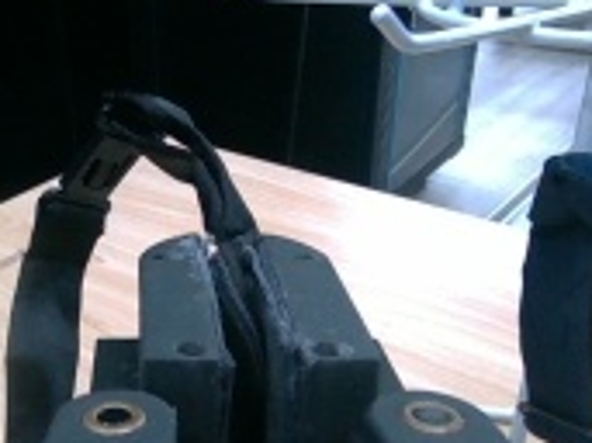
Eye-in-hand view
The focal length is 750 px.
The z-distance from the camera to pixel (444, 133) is 83.1 inches.
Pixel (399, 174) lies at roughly 73.8 inches from the camera.
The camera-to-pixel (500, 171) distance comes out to 88.3 inches.
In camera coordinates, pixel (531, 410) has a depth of 7.8 inches.
